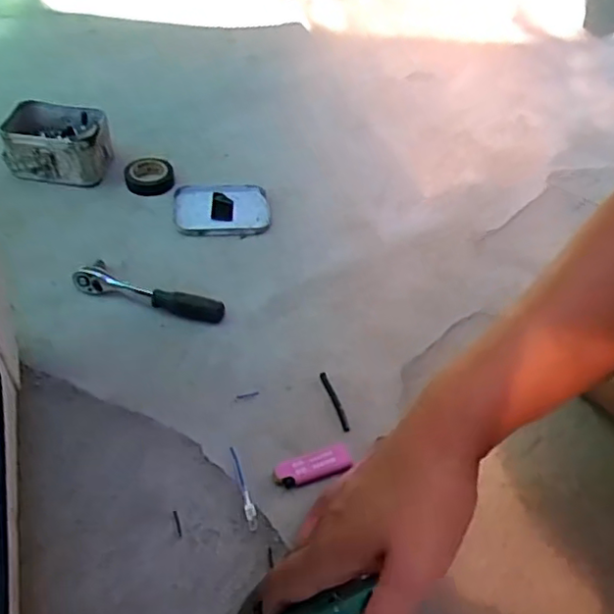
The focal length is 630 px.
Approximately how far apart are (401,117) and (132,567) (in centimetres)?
68.2

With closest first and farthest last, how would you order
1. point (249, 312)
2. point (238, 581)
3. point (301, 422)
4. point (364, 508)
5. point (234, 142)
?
point (364, 508), point (238, 581), point (301, 422), point (249, 312), point (234, 142)

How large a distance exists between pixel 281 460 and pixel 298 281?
0.695 ft

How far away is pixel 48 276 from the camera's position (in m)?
0.616

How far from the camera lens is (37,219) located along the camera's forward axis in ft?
2.199

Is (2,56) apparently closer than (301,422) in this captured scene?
No

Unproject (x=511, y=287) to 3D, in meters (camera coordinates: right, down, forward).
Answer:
(0.218, -0.020, 0.673)

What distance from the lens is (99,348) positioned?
0.578 meters

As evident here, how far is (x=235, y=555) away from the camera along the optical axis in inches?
18.28

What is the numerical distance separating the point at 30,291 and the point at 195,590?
0.326 m

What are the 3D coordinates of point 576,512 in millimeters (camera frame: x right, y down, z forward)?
(215, 164, 504)

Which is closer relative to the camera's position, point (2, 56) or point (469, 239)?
point (469, 239)

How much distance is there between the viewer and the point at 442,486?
30.1 centimetres

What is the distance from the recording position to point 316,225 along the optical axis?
0.736 meters

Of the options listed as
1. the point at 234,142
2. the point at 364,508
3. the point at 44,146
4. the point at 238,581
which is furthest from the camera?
the point at 234,142

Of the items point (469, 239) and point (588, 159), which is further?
point (588, 159)

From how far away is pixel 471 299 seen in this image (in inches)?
26.20

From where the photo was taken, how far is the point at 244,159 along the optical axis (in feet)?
2.590

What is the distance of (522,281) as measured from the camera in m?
0.686

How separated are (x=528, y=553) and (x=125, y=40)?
0.820 meters

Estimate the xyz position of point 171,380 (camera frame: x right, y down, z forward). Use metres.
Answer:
(-0.121, 0.065, 0.564)

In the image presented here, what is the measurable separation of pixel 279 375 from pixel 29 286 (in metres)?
0.257

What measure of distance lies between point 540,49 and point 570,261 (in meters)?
0.901
